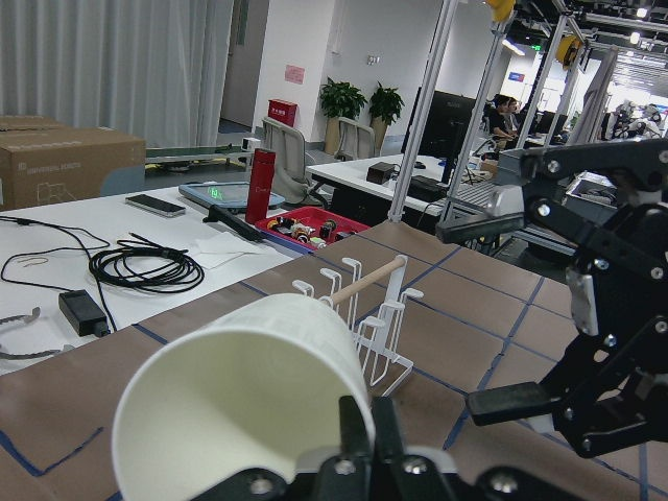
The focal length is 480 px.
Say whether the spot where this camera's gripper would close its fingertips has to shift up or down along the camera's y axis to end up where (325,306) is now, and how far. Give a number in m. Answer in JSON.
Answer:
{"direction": "up", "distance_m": 0.033}

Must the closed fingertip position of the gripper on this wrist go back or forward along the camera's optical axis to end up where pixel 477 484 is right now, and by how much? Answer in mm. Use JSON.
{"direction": "back", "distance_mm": 52}

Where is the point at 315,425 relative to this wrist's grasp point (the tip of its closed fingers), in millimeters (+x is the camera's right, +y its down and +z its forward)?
(-22, 19, 53)

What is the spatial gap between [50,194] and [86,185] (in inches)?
9.32

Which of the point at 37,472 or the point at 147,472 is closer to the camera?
the point at 147,472

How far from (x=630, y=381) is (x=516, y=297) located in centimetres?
95.2

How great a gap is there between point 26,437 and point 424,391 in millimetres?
513

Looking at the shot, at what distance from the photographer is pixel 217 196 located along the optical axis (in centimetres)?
152.6

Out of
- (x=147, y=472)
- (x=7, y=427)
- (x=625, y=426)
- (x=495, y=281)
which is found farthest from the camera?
(x=495, y=281)

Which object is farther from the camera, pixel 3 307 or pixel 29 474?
pixel 3 307

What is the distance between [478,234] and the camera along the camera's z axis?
216mm

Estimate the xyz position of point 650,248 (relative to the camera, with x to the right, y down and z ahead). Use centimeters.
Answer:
(14.4, -0.2, 22.1)

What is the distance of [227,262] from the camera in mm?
1180

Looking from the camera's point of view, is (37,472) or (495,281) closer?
(37,472)

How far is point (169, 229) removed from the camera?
1293 mm

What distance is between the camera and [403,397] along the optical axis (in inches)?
27.97

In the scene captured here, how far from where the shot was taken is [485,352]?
0.885 meters

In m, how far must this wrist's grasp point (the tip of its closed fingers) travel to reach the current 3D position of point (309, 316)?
0.048

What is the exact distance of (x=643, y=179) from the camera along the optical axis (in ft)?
0.702

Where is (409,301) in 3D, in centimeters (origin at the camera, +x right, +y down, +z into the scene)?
(15.3, 10.2, 101.5)

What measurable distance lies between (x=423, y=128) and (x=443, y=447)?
3.154 ft

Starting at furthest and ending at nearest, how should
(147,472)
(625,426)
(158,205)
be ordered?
(158,205) > (625,426) > (147,472)

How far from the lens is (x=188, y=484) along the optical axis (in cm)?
17.2

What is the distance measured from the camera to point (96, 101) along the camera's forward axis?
144.59 inches

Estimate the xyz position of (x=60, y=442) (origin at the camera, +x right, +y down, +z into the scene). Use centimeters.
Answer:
(-29.6, 20.3, 51.7)

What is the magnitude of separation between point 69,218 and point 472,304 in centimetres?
101.1

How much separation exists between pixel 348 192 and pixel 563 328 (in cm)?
137.2
